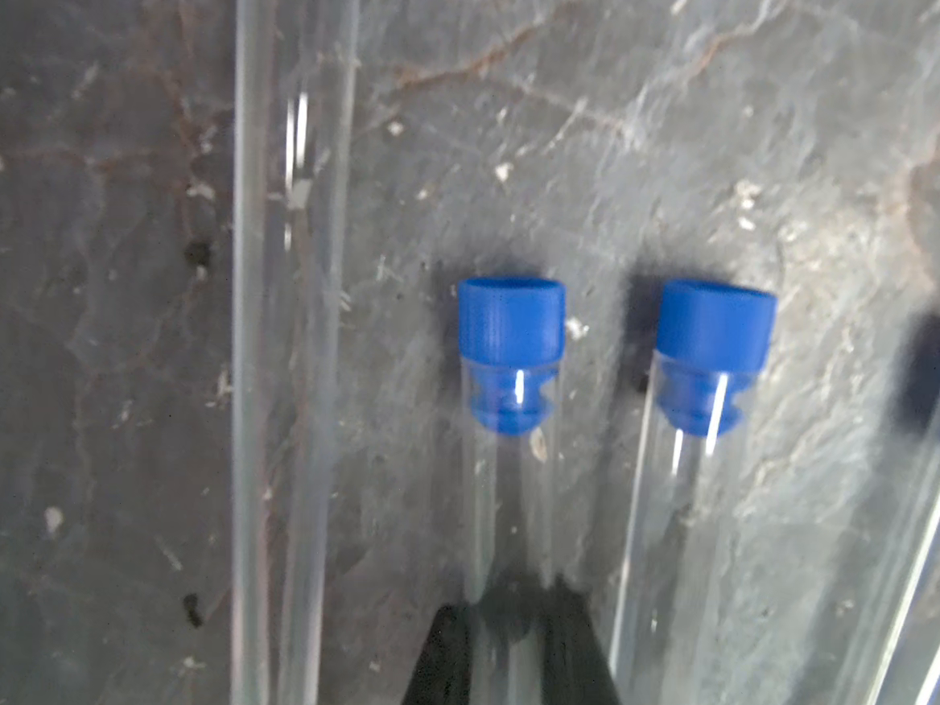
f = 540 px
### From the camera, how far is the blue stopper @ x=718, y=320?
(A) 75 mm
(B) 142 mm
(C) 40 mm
(A) 75 mm

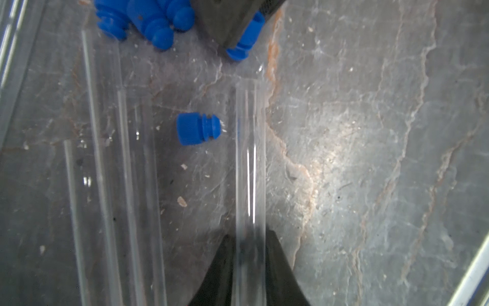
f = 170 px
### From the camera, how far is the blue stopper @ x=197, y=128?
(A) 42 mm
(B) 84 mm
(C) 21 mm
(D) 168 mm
(B) 84 mm

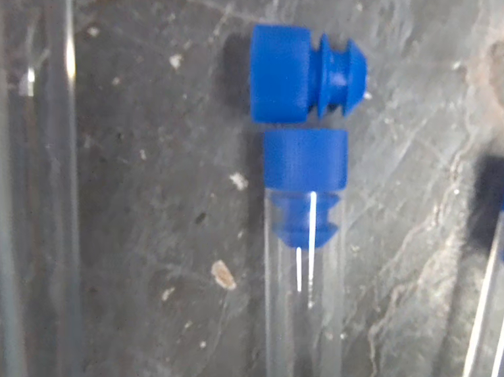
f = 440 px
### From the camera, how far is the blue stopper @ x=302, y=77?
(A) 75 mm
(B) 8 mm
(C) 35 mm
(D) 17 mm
(A) 75 mm

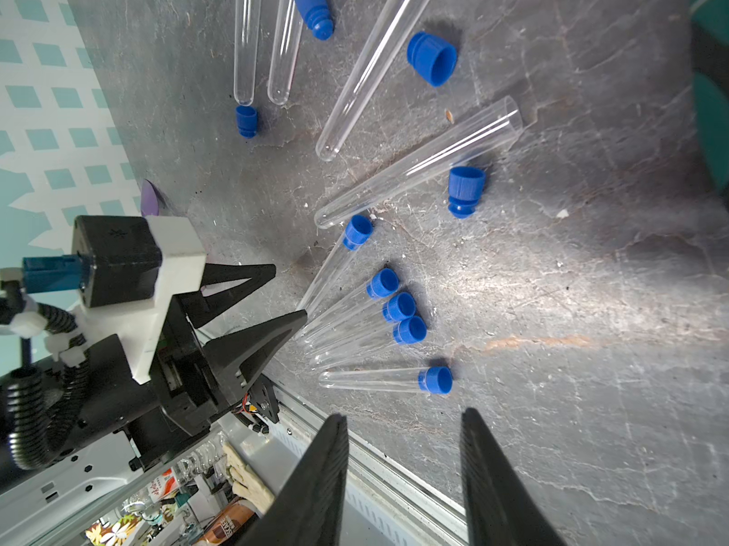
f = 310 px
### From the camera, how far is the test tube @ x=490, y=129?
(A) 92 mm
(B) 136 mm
(B) 136 mm

